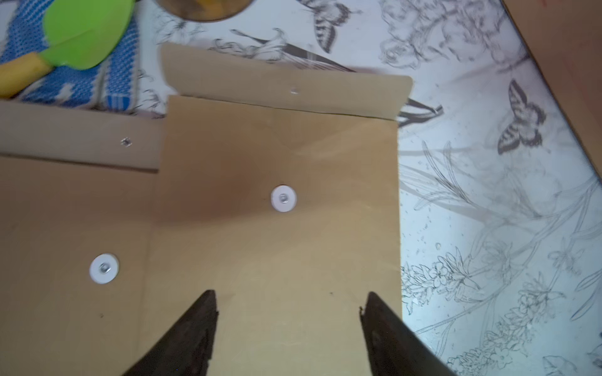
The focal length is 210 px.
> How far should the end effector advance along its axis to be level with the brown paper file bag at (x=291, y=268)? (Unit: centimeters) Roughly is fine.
The brown paper file bag at (x=291, y=268): 9 cm.
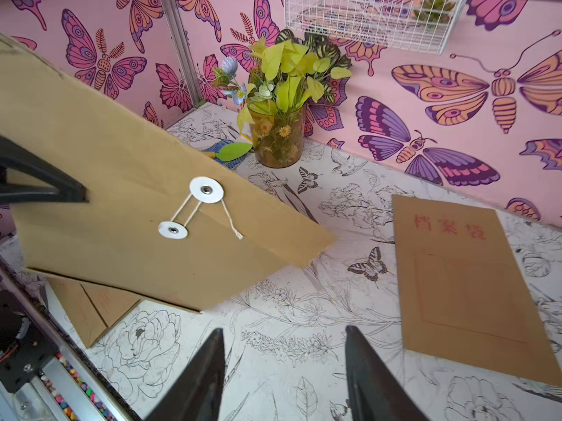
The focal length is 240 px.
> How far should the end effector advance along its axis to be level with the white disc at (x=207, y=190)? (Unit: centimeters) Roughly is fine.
The white disc at (x=207, y=190): 10 cm.
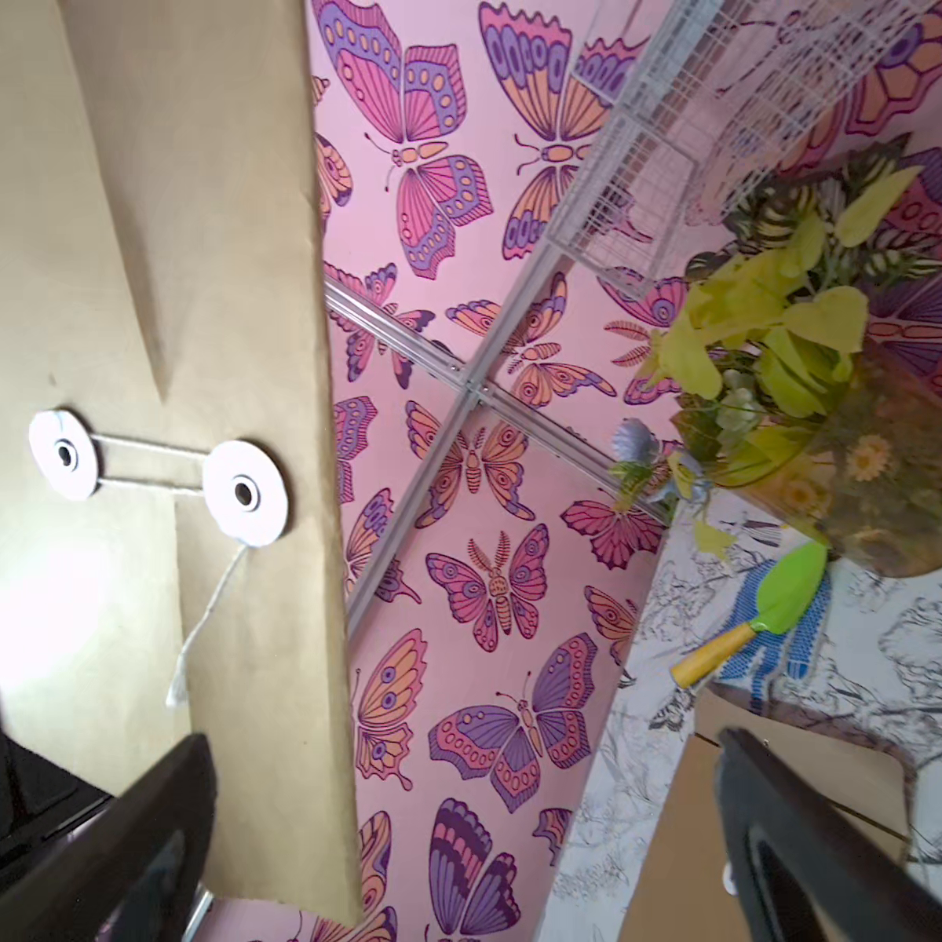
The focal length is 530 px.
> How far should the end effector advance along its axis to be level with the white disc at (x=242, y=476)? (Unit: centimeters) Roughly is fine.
The white disc at (x=242, y=476): 4 cm.
